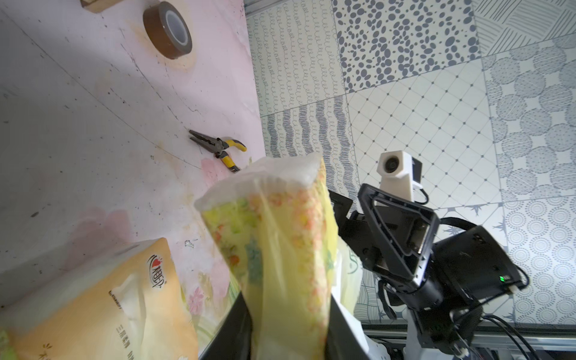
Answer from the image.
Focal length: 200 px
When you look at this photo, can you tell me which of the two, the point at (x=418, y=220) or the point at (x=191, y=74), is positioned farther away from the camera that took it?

the point at (x=191, y=74)

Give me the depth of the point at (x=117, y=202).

194 mm

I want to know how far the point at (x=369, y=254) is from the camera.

218 mm

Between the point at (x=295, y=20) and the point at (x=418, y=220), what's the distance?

693 mm

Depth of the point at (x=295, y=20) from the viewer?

654 mm

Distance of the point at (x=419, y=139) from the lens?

569 mm

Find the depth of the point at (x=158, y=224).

234 mm

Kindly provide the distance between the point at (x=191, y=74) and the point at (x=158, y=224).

228 mm

